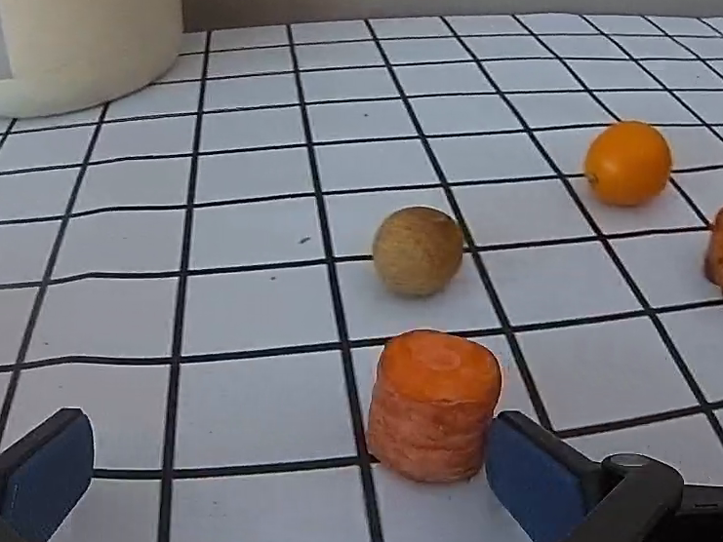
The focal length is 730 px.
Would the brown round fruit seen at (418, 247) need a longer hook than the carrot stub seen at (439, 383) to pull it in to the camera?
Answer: Yes
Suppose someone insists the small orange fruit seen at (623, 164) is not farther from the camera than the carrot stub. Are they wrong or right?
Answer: Wrong
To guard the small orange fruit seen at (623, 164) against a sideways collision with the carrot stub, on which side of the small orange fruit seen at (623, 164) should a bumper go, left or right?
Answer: Left
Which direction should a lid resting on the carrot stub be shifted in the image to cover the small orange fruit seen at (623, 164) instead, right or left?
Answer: Right
